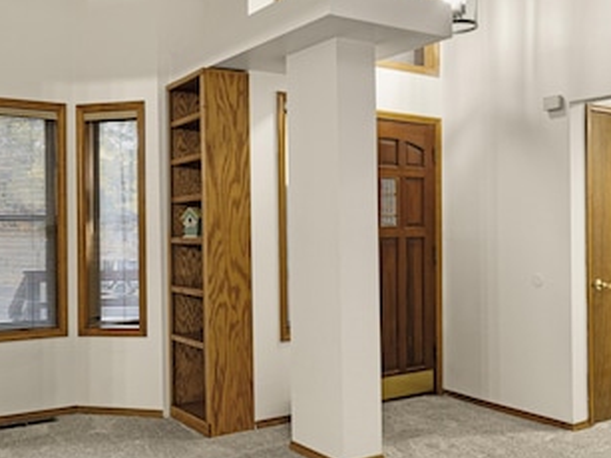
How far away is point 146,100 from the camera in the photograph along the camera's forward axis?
5.04 metres

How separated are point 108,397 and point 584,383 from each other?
10.5 feet

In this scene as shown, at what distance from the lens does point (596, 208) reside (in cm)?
491

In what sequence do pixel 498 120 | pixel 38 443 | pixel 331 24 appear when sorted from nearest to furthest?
pixel 331 24 → pixel 38 443 → pixel 498 120

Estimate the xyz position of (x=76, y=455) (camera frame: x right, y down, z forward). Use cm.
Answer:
(-134, 133, 414)

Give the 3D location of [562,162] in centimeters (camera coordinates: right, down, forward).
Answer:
(165, -42, 480)

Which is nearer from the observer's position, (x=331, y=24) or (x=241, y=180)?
(x=331, y=24)

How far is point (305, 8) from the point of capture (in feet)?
11.9

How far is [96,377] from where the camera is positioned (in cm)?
504

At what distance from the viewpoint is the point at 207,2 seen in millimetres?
4934

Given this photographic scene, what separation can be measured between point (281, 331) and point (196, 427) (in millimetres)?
838

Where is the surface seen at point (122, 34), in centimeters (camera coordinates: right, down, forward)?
(-128, -135, 505)

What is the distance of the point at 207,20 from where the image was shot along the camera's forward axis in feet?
16.1

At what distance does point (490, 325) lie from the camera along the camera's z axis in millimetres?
5309

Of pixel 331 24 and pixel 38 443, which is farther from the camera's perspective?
pixel 38 443

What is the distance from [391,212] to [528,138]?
3.53 ft

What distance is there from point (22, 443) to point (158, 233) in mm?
1617

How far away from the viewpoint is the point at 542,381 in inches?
193

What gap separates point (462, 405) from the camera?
17.5 ft

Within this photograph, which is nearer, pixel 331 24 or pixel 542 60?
pixel 331 24

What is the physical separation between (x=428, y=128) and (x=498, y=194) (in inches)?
30.6

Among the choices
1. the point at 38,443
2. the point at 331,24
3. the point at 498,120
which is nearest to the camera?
the point at 331,24

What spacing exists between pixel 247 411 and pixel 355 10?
8.33 feet
